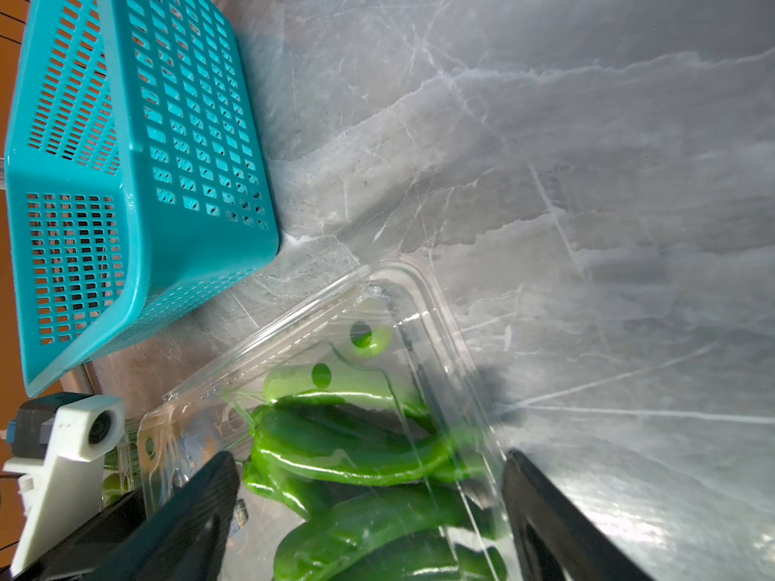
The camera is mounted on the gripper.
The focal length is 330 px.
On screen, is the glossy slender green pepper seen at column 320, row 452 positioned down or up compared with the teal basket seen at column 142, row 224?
down

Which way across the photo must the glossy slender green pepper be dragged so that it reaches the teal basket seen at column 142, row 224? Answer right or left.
left

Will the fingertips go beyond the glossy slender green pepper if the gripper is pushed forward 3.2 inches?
Yes

